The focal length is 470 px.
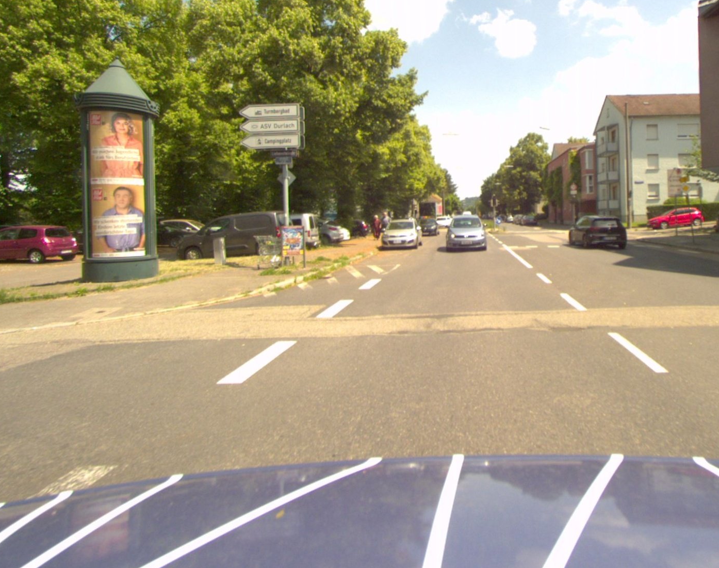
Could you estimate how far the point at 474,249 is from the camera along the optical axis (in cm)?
1984

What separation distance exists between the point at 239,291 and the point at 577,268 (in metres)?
9.85

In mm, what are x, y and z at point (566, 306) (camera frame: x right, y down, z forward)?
(3958, 451, 8435)

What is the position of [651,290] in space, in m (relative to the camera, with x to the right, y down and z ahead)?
(6.51, 0.22, 9.48)

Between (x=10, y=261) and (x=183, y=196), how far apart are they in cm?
1601

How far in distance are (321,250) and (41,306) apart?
12.2 metres

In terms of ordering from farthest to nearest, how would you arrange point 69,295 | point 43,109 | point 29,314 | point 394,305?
point 43,109 → point 69,295 → point 29,314 → point 394,305

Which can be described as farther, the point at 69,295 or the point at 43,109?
the point at 43,109

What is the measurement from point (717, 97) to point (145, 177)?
22.2m

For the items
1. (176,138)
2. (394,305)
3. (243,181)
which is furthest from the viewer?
(243,181)

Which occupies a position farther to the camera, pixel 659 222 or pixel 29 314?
pixel 659 222

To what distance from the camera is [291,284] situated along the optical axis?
40.8 feet

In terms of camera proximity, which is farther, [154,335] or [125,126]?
[125,126]

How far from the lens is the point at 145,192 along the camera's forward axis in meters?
12.5

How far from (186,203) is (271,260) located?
20.7 m

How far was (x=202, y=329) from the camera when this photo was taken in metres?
8.45

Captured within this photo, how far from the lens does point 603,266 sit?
14.1 metres

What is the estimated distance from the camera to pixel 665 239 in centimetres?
2514

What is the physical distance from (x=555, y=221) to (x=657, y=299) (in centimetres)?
5769

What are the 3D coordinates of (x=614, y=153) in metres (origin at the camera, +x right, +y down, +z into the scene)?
(24.08, -12.11, 39.40)

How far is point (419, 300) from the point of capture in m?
9.48

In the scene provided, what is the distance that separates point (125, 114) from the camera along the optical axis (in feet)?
39.2

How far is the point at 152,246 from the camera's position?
13.0 m
